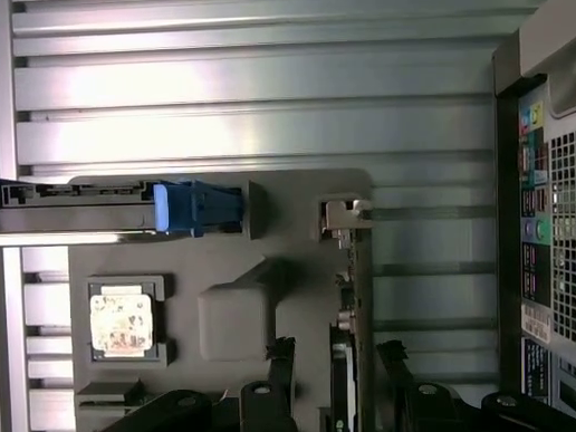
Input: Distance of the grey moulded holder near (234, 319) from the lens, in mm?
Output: 170 mm.
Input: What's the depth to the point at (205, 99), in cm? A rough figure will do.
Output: 32 cm.
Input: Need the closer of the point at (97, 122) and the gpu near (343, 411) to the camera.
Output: The gpu near (343, 411).
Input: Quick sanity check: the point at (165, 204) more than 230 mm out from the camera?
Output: No.
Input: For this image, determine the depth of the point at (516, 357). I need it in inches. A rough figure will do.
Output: 11 in.
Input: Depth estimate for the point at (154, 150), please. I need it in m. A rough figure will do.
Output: 0.32 m.
